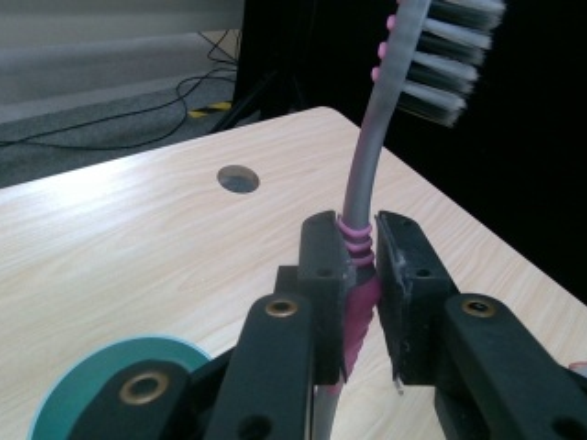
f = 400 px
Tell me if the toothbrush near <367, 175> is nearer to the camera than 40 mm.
No.
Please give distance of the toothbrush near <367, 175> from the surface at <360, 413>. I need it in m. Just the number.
0.283
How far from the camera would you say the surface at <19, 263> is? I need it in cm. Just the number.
33.5
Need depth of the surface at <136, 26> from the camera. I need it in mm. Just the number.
1447
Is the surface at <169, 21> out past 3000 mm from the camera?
No.
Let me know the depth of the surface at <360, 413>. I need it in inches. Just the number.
12.4
